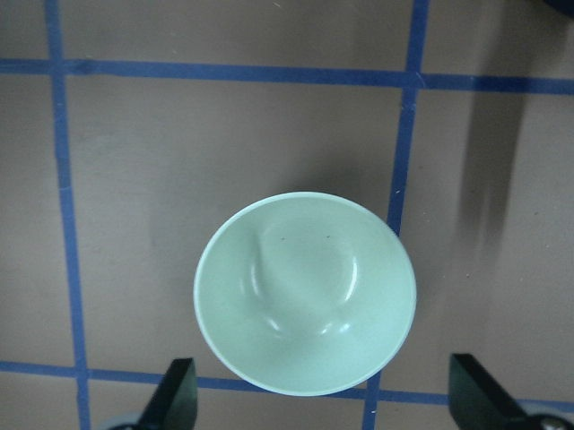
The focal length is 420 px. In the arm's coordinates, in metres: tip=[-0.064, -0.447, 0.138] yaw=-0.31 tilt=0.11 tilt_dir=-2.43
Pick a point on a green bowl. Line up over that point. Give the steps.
Green bowl: at (306, 290)
Where the gripper would land: (318, 257)
Gap right in the picture ≈ -0.009 m
Gap up in the picture ≈ -0.026 m
Picture right, in the arm's axes = (cos(yaw), sin(yaw)) = (cos(-0.31), sin(-0.31)) = (0.952, -0.305)
Picture up, in the arm's axes = (-sin(yaw), cos(yaw)) = (0.305, 0.952)
Move = gap right * picture right + gap up * picture up = -0.009 * (0.952, -0.305) + (-0.026) * (0.305, 0.952) = (-0.016, -0.022) m
Target = tip + move = (-0.064, -0.447) + (-0.016, -0.022) = (-0.080, -0.469) m
Distance to move = sqrt((-0.016)^2 + (-0.022)^2) = 0.027 m
Lined up before moving (within 0.02 m)? 0.027 >= 0.02, so no
